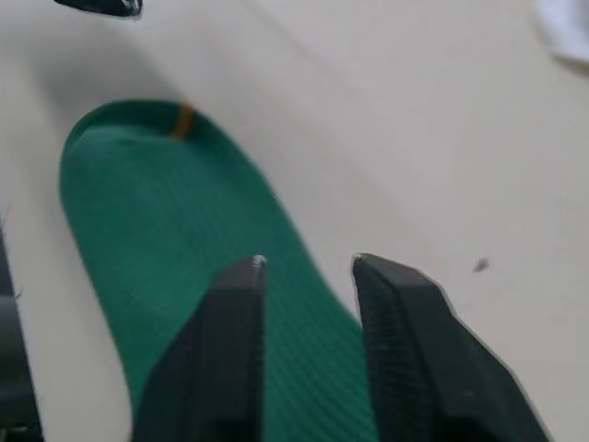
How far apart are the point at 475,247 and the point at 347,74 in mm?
115

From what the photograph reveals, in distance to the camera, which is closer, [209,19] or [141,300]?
[141,300]

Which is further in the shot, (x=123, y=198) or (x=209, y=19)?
(x=209, y=19)

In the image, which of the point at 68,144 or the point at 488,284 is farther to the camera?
the point at 68,144

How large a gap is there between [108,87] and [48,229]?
0.309 ft

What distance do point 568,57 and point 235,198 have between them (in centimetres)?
18.6

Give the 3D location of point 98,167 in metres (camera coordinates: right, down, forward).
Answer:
(-0.088, -0.024, 0.211)

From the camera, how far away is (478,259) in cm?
18.3

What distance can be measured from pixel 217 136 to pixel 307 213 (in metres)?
0.058

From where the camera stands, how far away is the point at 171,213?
19.4 cm

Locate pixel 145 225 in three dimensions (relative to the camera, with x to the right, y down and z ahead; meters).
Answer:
(-0.060, 0.002, 0.191)

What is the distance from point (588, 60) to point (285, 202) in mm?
169

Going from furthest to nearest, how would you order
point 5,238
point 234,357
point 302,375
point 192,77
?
point 192,77 > point 5,238 > point 302,375 > point 234,357

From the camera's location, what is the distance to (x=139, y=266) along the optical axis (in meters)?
0.181

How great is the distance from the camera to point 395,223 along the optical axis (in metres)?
0.195

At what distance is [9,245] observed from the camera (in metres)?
0.195

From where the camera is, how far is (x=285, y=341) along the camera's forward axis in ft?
0.528

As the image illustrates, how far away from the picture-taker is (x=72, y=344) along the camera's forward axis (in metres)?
0.169

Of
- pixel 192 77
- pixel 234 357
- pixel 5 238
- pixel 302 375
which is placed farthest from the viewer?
pixel 192 77

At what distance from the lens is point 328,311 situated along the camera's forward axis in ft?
0.548

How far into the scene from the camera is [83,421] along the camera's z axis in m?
0.153

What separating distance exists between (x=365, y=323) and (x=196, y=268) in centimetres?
10.0

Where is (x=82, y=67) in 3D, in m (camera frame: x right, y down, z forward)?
(-0.121, -0.087, 0.268)
